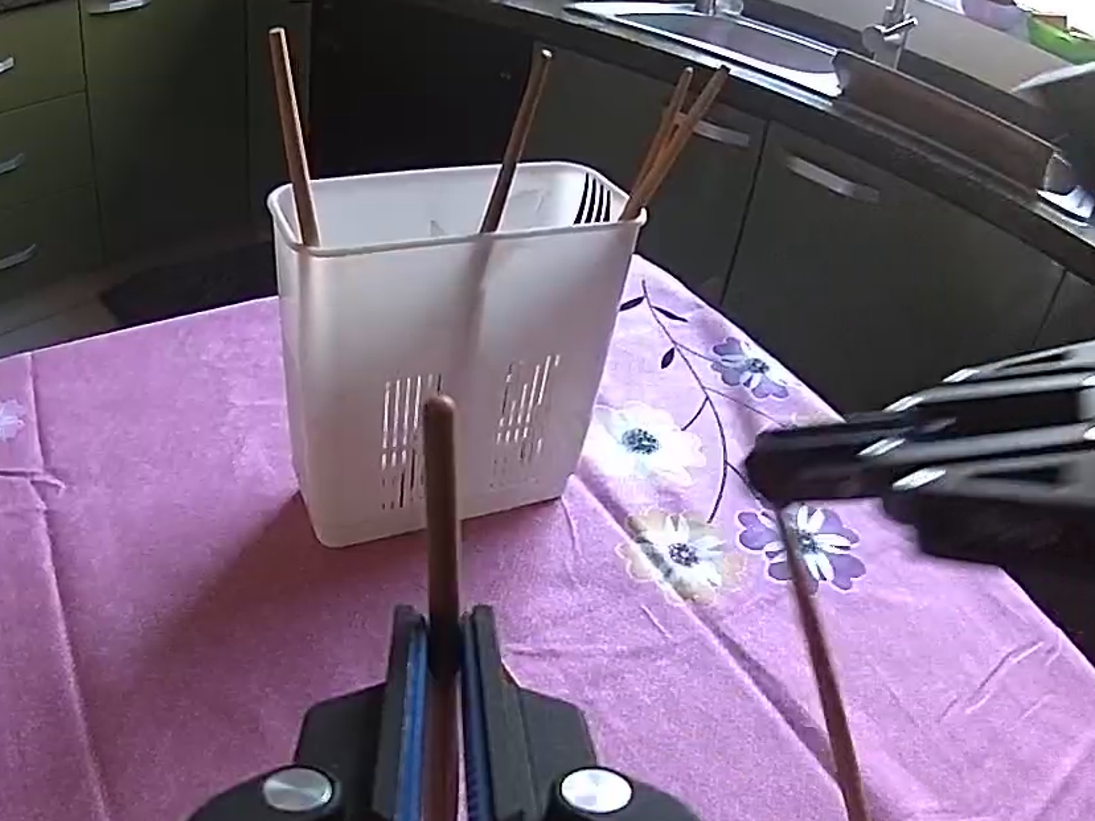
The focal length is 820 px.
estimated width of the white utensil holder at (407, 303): 0.138 m
